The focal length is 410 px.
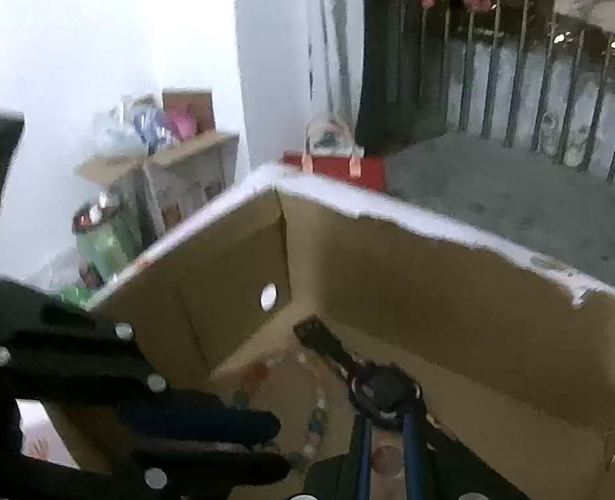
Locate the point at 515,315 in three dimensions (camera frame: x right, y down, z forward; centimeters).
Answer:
(12.2, 3.6, 21.7)

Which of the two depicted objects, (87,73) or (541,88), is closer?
(87,73)

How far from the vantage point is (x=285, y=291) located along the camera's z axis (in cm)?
34.9

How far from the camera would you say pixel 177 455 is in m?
0.114

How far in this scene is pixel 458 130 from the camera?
87.42 inches

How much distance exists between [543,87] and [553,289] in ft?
6.690

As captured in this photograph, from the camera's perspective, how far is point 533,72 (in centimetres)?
173.3

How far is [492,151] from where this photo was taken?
193.7 centimetres

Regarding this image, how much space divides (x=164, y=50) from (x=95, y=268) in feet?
2.673

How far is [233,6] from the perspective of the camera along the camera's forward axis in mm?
1026

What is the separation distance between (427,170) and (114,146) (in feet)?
4.225

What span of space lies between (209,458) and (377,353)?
0.204 m

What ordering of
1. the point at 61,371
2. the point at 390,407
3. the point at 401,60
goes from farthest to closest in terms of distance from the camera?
the point at 401,60 > the point at 390,407 > the point at 61,371

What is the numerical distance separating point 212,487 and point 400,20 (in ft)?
7.897

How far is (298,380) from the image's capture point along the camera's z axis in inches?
11.45

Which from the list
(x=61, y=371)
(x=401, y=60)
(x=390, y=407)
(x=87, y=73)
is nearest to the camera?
(x=61, y=371)

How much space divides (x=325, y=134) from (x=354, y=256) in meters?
1.155

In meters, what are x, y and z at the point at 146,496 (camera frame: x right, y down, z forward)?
(-0.050, 0.067, 0.096)

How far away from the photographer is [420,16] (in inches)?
78.19

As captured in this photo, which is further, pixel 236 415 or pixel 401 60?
pixel 401 60

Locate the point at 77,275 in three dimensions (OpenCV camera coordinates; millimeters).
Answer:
(-837, 50, 1317)

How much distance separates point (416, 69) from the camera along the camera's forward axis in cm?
216.9

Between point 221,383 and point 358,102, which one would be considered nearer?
point 221,383
